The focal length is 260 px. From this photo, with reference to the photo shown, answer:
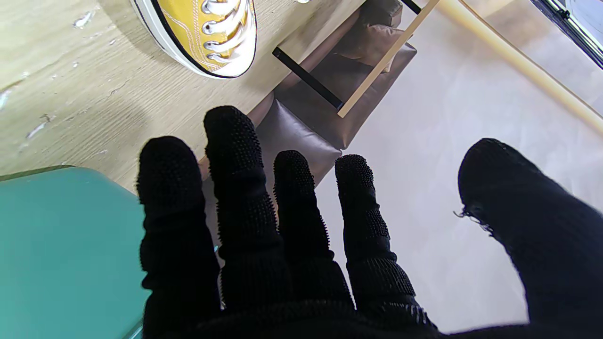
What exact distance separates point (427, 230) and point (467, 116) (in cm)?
33.4

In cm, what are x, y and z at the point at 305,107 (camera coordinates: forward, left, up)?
(61.2, 0.6, 14.2)

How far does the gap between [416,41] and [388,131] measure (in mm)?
310

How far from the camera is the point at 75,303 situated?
0.141 metres

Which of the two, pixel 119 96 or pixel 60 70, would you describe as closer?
pixel 60 70

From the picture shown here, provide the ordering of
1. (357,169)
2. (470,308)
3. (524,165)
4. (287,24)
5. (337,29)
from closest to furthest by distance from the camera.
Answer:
(524,165), (357,169), (287,24), (470,308), (337,29)

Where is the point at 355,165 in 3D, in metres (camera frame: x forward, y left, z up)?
(0.123, -0.023, 0.001)

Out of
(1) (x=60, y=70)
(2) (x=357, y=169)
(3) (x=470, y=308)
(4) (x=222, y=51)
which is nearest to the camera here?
(2) (x=357, y=169)

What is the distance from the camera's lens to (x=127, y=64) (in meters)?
0.208

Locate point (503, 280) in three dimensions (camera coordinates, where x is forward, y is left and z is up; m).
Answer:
(0.569, -0.436, -0.253)

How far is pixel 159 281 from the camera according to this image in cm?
7.5

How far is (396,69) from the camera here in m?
0.679

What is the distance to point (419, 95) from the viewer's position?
26.22 inches

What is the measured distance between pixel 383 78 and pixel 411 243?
0.410 metres

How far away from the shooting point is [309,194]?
4.50 inches

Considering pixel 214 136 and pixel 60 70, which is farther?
pixel 60 70

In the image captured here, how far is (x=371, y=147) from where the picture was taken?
60.2cm

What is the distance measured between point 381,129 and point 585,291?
59.4 centimetres

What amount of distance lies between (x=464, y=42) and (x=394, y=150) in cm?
44.7

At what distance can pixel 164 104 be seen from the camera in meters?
0.293

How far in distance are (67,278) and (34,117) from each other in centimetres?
11.1

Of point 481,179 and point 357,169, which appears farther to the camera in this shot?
point 357,169

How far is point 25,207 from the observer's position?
17.3cm
